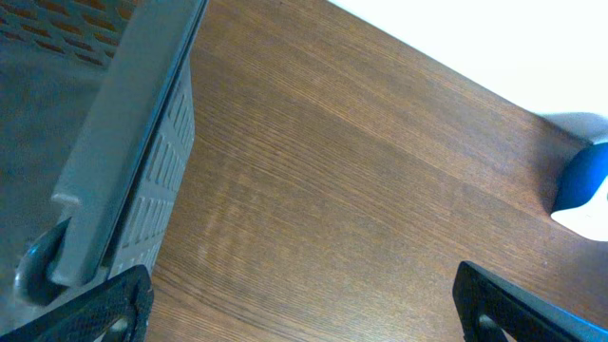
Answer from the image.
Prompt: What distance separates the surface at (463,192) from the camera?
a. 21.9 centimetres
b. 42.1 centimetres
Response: b. 42.1 centimetres

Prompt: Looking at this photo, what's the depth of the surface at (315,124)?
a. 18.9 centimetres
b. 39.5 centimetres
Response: b. 39.5 centimetres

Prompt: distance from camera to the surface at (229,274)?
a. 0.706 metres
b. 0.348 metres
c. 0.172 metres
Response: b. 0.348 metres

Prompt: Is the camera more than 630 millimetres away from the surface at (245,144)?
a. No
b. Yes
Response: a. No

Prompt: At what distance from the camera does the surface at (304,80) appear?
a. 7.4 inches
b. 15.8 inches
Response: b. 15.8 inches

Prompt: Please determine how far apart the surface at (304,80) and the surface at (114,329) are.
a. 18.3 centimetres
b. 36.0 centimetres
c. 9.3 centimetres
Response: b. 36.0 centimetres

